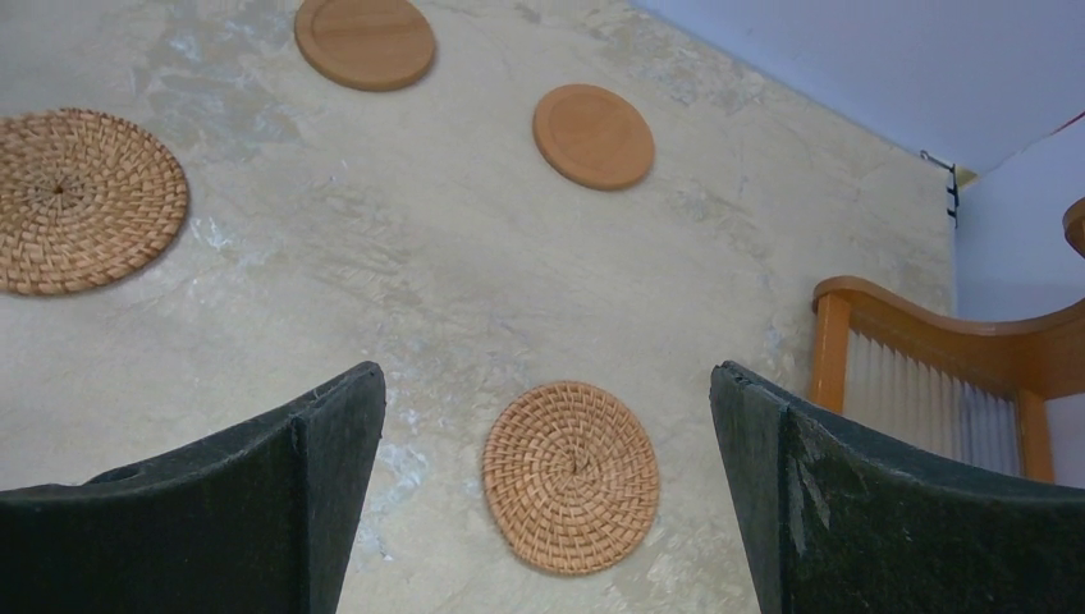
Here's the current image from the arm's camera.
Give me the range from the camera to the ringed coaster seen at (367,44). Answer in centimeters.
Around 36.7 centimeters.

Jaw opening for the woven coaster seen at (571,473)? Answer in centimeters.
Just about 9.5 centimeters.

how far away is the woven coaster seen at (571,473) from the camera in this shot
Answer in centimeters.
29.3 centimeters.

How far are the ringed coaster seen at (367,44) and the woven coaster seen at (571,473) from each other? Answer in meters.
About 0.305 meters, straight-line.

